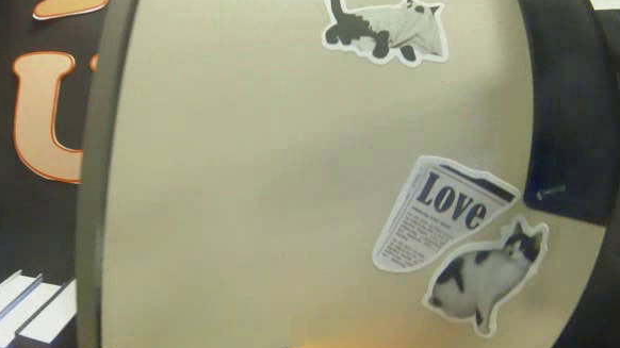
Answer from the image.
Q: Please verify whether the lens is less than 0.3 m from the spot at pixel (74, 111). Answer yes or no.
A: No
Q: From this vantage point, how far off is the spot at pixel (4, 219)?
A: 0.530 m
Q: The spot at pixel (100, 245) closer than 0.3 m to the lens? Answer yes or no.
A: Yes
Q: Quick sanity check: the spot at pixel (97, 338) more than 0.07 m out from the camera? Answer yes or no.
A: Yes
